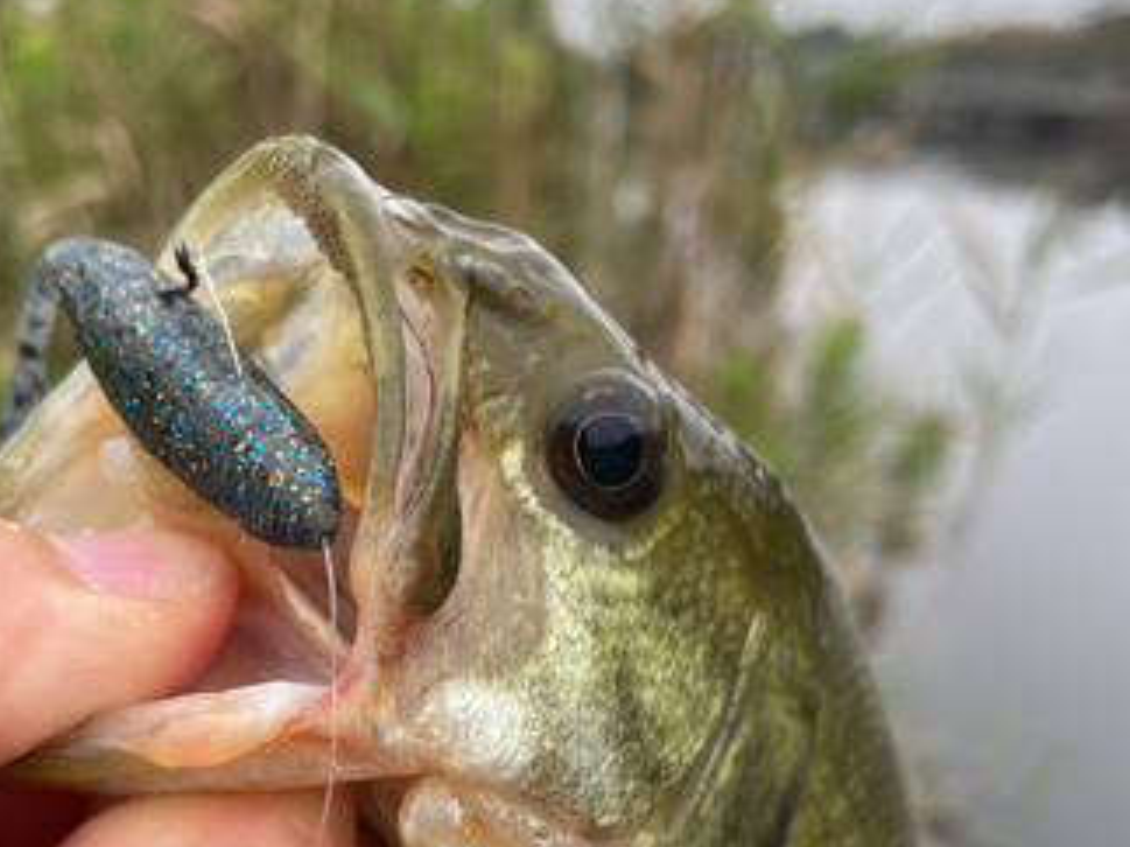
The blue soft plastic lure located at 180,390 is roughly 1.0 centimeters across.
